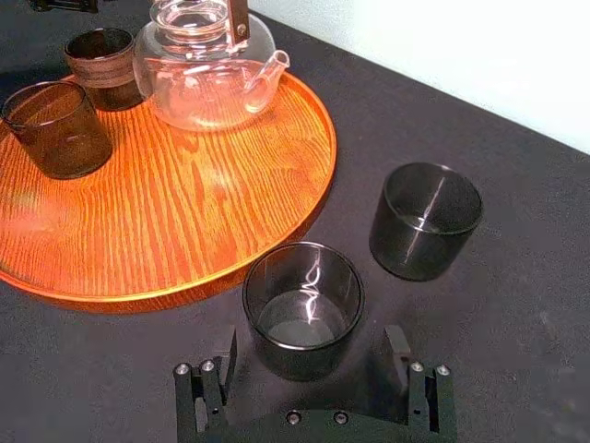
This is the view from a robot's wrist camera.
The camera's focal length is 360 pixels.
Input: Is the spot at pixel (152,408) in excess of 40 centimetres from the lens? (yes/no)
Output: no
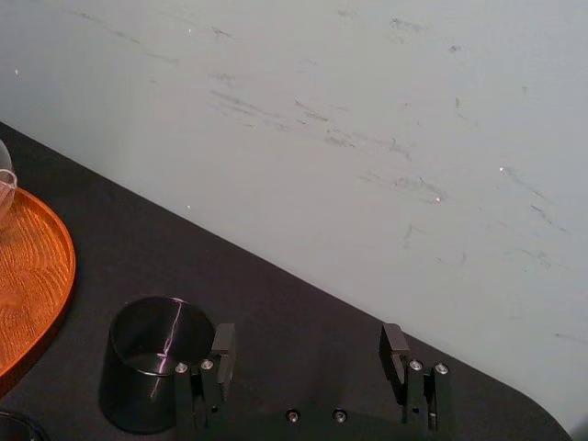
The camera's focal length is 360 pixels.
Input: Is the spot at pixel (96,418) in excess of 50 centimetres from the lens? (yes/no)
Output: no
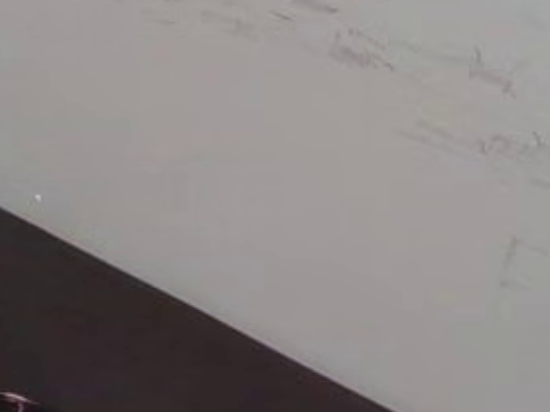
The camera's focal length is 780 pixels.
Input: Is the spot at pixel (414,119) in excess of 89 centimetres from the lens? (yes/no)
Output: no
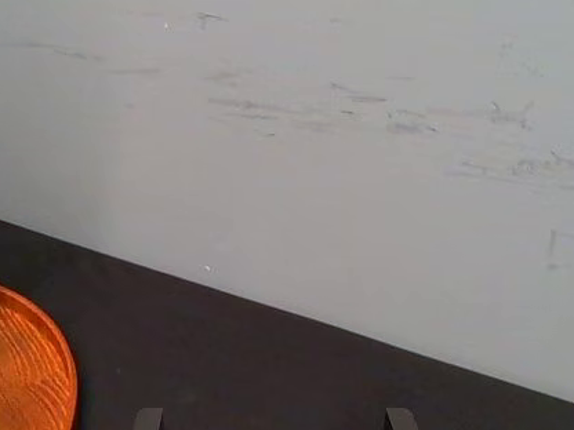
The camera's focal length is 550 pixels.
Input: Is the spot at pixel (352,76) in excess of 23 centimetres from the lens? (yes/no)
Output: yes
